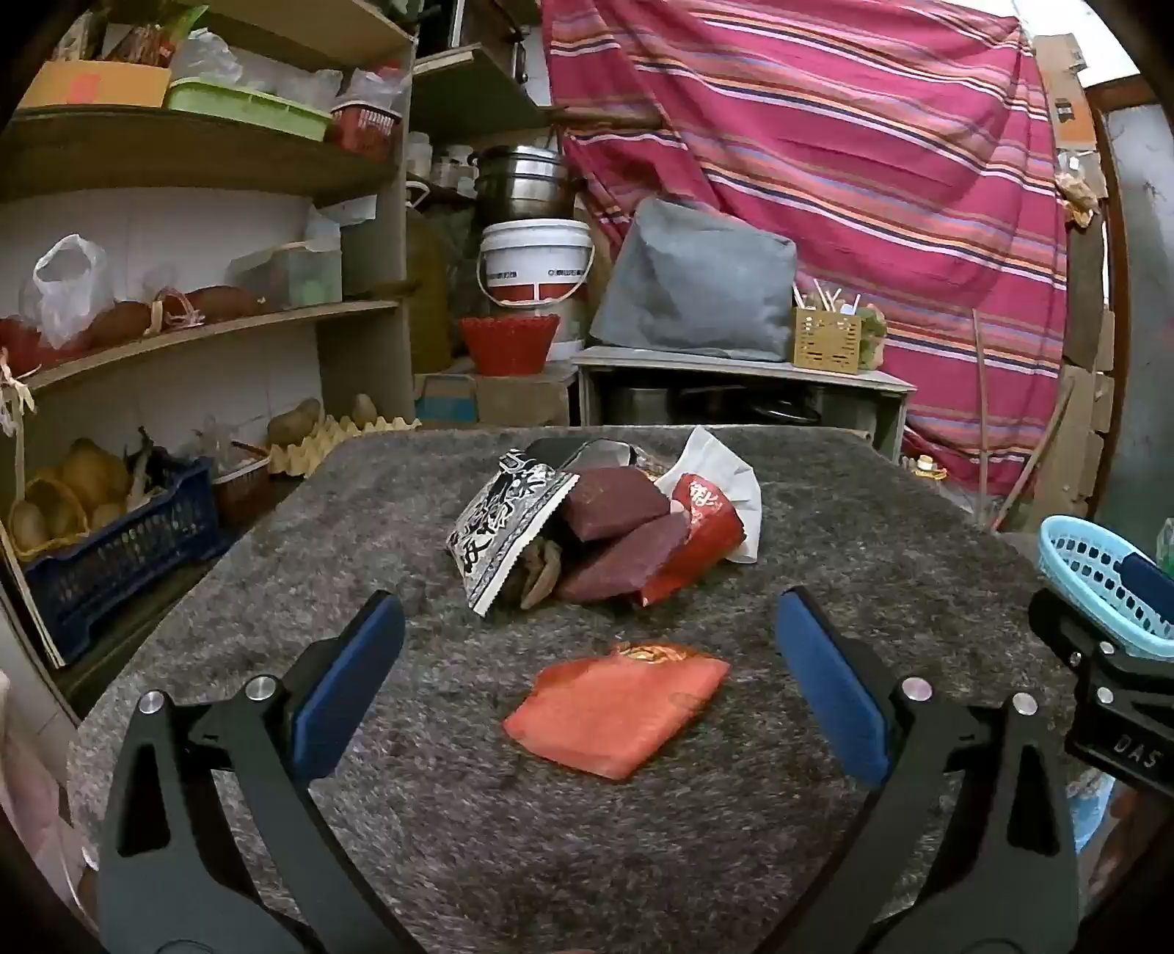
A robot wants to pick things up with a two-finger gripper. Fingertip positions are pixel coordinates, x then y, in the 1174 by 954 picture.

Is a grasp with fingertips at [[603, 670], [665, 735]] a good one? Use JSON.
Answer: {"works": false, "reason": "too_narrow"}

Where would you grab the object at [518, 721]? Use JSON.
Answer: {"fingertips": [[559, 658], [682, 764]]}

